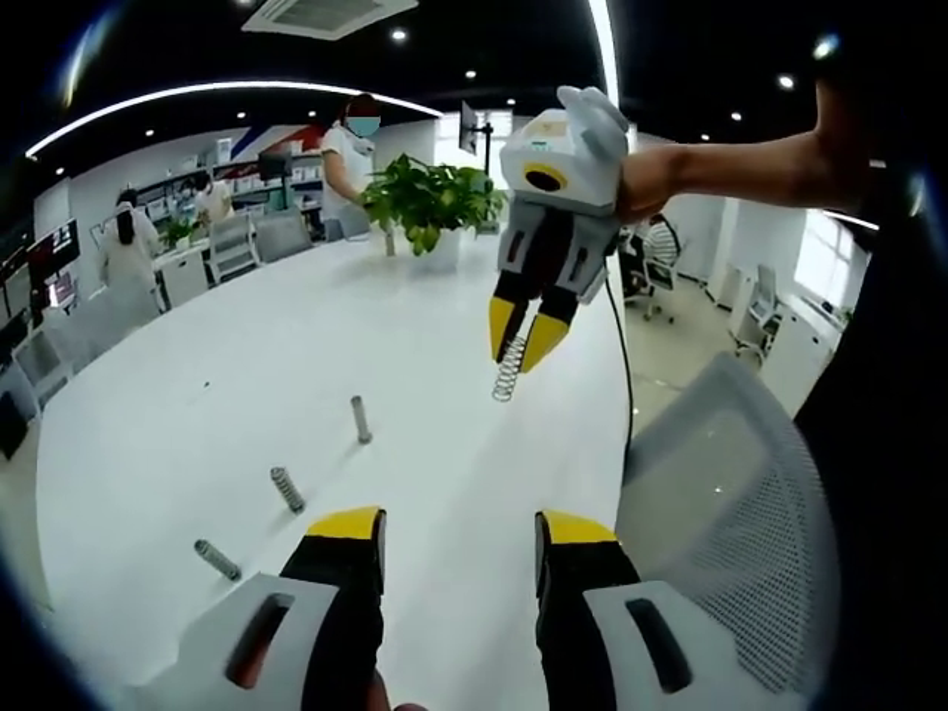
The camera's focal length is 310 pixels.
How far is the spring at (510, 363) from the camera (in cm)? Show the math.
Actual span ≈ 5.1 cm
Opposite edges: (501, 402), (517, 338)
Span in pixels = √((517 − 501)² + (402 − 338)²) = 66 px
Depth = focal length × actual span / span in pixels = 310 × 5.1 / 66 = 24.0 cm
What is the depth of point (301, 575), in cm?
6.2
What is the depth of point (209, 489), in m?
0.235
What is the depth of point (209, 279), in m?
2.021
